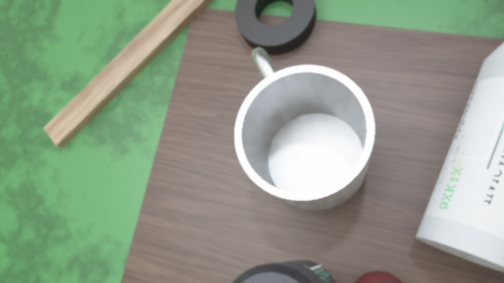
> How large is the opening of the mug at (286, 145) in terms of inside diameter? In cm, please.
7.6
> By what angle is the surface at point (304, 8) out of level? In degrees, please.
0
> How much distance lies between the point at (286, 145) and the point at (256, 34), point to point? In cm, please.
9.4
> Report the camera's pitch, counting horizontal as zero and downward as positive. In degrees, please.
71
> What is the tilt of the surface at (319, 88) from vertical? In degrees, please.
1
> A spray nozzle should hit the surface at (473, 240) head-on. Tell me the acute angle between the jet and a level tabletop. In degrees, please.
83
